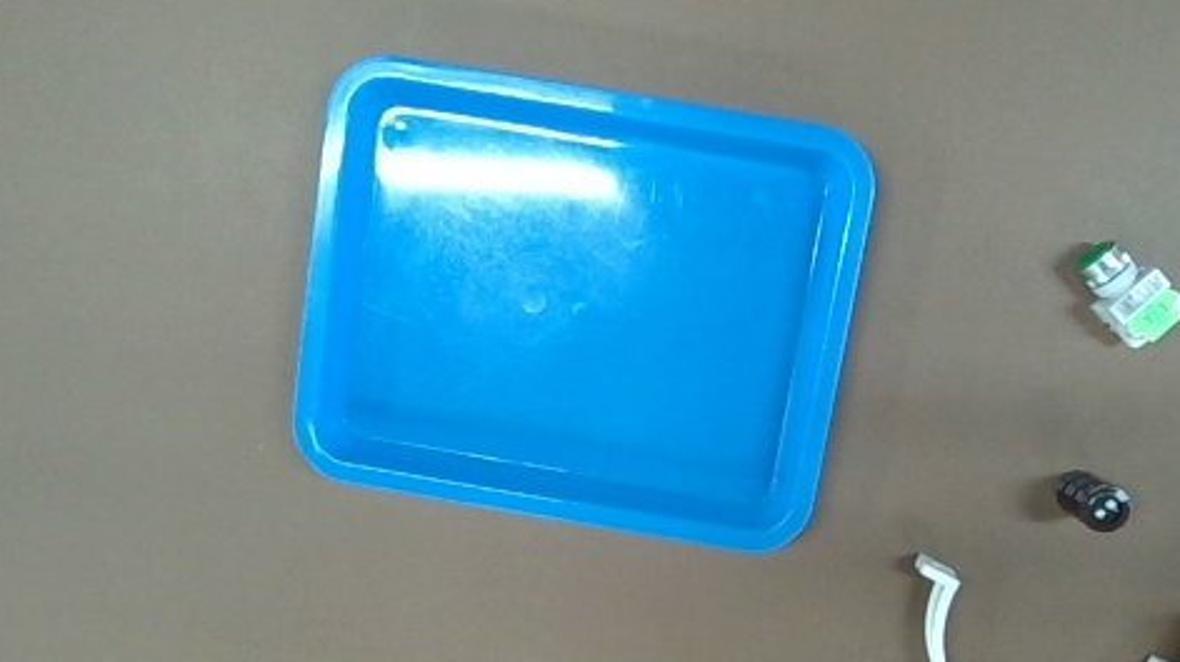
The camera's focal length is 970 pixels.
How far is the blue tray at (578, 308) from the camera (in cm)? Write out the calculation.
Real size ~ 33.3 cm
Edges: (311, 259), (844, 347)
Size in pixels = sqrt((844 - 311)**2 + (347 - 259)**2) = 540 px
Depth = focal length * real size / size in pixels = 970 * 33.3 / 540 = 59.8 cm
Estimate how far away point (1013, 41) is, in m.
0.58
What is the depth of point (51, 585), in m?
0.67
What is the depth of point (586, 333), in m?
0.62
